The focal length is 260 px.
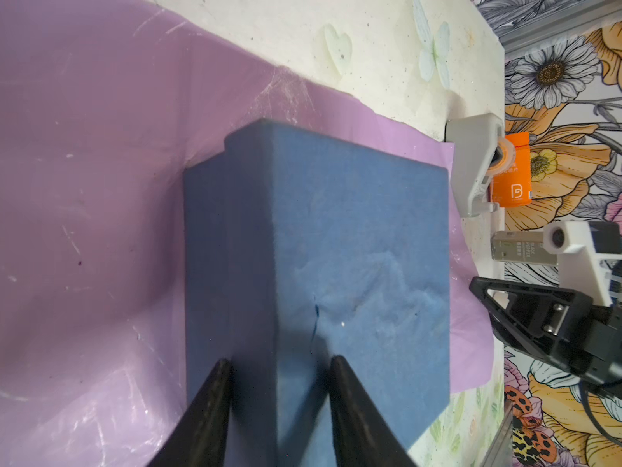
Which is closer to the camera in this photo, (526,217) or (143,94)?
(143,94)

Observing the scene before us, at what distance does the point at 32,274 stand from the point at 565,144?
2.580ft

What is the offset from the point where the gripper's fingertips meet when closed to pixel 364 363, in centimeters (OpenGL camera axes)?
(3.2, 0.1, -1.2)

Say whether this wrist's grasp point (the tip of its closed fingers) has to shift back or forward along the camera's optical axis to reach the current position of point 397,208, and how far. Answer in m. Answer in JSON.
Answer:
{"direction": "forward", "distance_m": 0.027}

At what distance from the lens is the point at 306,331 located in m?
0.082

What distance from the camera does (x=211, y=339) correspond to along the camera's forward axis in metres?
0.105

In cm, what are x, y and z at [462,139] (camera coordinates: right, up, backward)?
(18.3, 10.8, -34.3)

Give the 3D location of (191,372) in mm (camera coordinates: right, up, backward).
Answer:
(-58, -62, -122)

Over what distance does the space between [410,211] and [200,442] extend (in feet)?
0.378

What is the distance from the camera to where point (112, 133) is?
0.103 metres

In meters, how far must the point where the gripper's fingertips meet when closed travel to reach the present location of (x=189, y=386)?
0.061

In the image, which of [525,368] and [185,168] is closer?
[185,168]

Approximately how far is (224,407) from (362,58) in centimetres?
25.2

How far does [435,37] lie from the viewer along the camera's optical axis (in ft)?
1.087

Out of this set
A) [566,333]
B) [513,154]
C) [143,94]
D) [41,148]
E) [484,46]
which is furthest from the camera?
[484,46]

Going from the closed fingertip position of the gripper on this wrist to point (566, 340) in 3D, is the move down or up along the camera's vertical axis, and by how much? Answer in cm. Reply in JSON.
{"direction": "down", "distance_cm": 4.2}

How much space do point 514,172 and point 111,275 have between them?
0.544m

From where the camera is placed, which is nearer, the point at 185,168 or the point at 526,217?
the point at 185,168

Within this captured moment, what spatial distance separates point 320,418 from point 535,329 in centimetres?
28.4

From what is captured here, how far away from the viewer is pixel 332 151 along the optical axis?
9.0cm

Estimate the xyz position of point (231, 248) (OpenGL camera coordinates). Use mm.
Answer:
(-27, -5, -85)

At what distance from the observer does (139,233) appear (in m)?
0.112

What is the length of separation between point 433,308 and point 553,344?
0.198 m

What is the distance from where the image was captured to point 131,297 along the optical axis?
0.365ft

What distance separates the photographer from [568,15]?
1.736 feet

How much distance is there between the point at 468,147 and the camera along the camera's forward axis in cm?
34.0

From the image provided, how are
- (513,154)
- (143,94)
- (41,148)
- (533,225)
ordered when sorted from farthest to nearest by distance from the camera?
(533,225) > (513,154) > (143,94) > (41,148)
